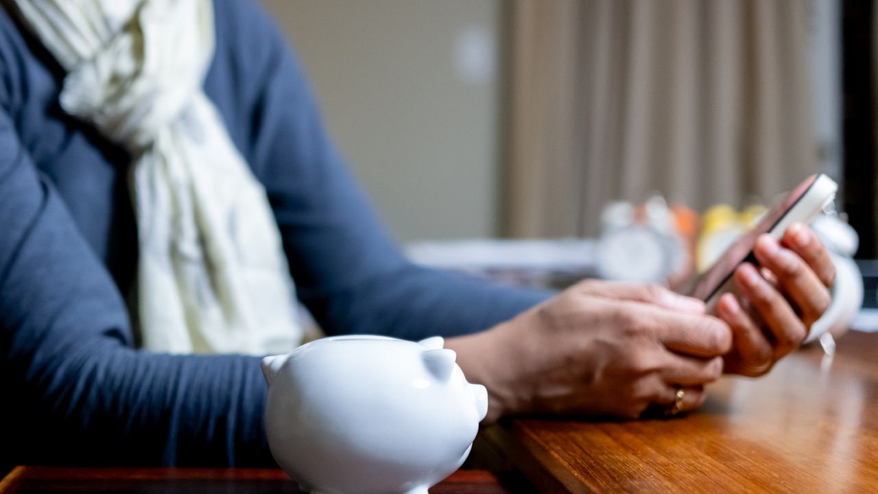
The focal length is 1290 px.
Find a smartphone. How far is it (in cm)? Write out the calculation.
Location: (769, 224)
Edges: (692, 296), (831, 178)
Apparent size = √((831 − 692)² + (296 − 178)²) = 182 px
Actual size ≈ 11.9 cm
Distance from the camera = focal length × actual size ÷ apparent size = 1290 × 11.9 ÷ 182 = 84.3 cm
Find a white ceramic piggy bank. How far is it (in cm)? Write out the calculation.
Location: (370, 413)
Edges: (266, 412), (483, 416)
Apparent size = √((483 − 266)² + (416 − 412)²) = 217 px
Actual size ≈ 10.7 cm
Distance from the camera = focal length × actual size ÷ apparent size = 1290 × 10.7 ÷ 217 = 63.6 cm
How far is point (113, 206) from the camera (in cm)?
112.6
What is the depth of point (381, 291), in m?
1.21
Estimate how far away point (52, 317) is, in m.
0.85
